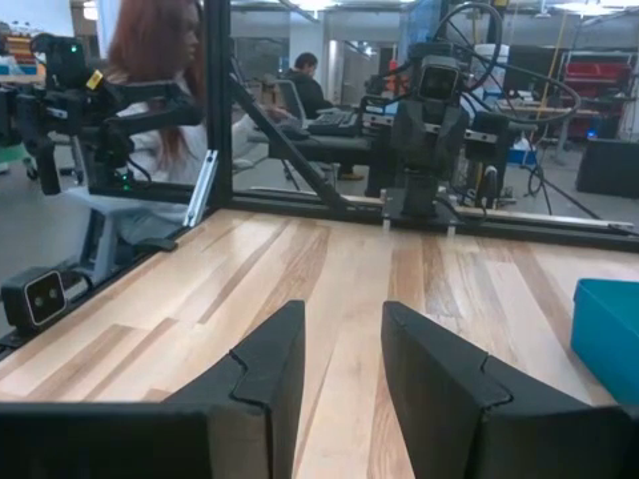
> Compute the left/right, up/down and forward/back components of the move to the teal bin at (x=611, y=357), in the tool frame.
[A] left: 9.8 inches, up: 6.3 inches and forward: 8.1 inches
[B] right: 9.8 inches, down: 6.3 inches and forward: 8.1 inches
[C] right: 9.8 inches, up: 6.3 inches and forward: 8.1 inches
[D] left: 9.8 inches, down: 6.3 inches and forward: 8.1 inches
B
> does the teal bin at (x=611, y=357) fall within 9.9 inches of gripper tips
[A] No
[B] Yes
A
